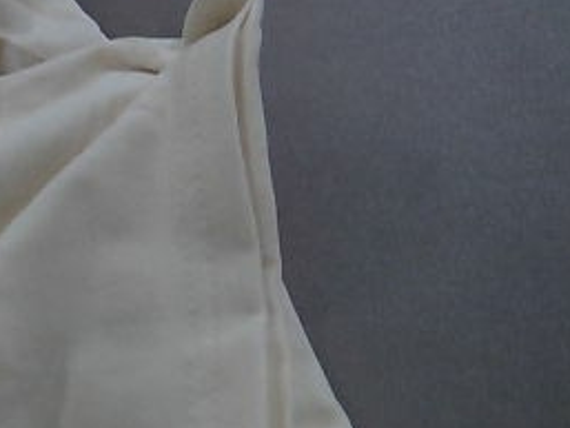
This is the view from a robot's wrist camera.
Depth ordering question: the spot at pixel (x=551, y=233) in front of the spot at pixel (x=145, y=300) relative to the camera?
No
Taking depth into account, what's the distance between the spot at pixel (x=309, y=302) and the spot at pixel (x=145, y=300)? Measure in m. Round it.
0.05 m
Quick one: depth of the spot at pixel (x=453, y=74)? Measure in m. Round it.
0.31 m
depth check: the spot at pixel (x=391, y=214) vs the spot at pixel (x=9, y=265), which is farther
The spot at pixel (x=391, y=214)
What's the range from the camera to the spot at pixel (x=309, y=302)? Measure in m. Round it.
0.28 m
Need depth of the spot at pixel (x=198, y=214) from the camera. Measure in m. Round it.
0.26 m
